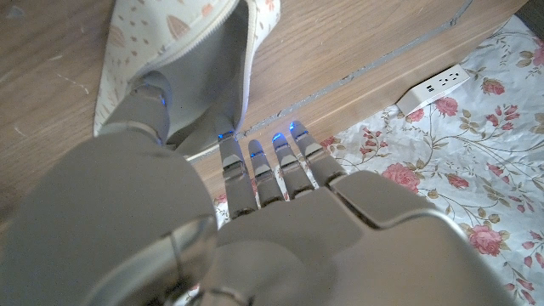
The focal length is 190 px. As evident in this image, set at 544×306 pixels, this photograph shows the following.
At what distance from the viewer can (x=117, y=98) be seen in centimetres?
12.4

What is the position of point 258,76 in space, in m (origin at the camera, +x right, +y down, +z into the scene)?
(-0.009, -0.077, 0.198)

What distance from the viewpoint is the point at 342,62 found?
0.801ft

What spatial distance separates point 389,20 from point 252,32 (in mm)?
201

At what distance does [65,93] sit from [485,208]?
67.5 centimetres

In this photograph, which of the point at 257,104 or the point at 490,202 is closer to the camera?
the point at 257,104

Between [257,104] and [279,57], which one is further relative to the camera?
[257,104]

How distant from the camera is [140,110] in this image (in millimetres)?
80

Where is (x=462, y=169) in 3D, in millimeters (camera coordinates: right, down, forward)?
(462, 26, 451)

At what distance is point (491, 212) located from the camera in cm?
40.2

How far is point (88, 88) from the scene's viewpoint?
0.132 meters

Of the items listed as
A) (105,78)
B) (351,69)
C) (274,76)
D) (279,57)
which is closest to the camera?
(105,78)

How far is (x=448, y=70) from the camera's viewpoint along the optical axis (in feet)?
1.523

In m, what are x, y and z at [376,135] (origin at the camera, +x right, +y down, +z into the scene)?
(0.294, -0.054, 0.516)

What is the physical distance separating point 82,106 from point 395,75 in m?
0.451

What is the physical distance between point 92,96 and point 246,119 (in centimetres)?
15.5

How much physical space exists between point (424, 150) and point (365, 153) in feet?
0.464

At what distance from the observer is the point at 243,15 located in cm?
10.7

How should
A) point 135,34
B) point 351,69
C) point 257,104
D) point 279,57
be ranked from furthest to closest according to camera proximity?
point 351,69, point 257,104, point 279,57, point 135,34

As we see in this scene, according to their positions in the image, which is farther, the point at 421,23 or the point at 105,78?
the point at 421,23

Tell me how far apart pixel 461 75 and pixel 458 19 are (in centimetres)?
25.3

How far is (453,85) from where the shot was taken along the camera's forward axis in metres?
0.458

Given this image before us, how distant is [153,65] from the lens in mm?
96
